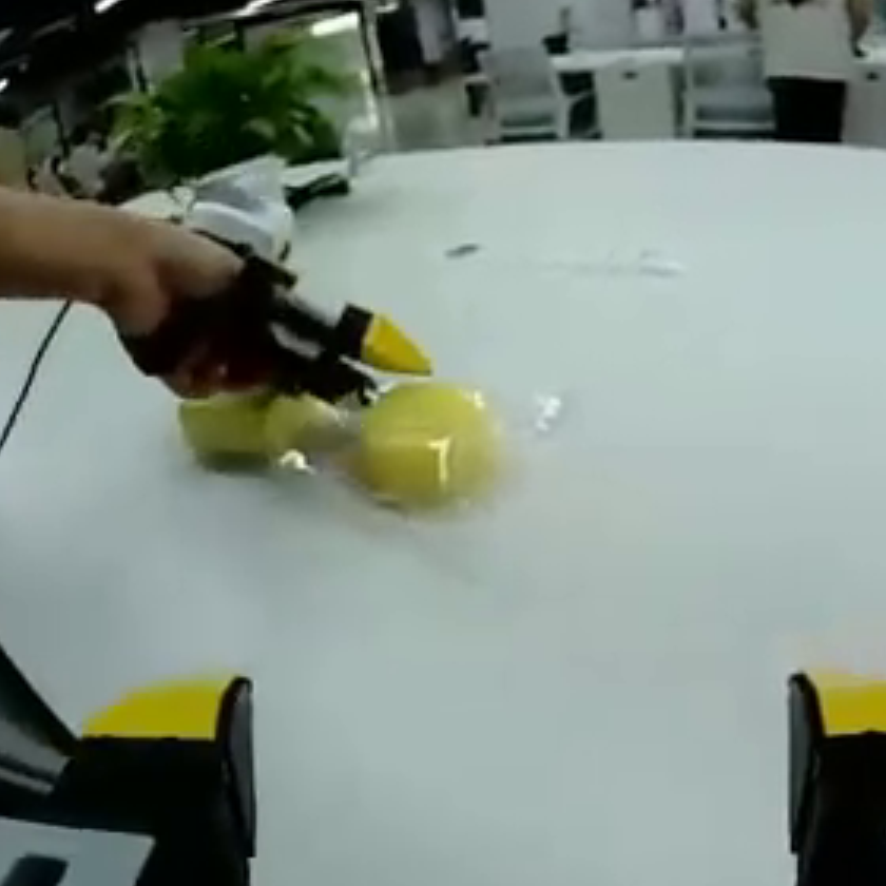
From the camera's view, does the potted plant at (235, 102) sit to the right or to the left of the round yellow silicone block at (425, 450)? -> Left
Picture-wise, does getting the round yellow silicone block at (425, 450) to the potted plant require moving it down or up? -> Up
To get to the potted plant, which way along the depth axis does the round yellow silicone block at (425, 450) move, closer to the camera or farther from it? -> Farther
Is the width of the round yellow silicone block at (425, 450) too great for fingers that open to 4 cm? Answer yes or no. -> Yes
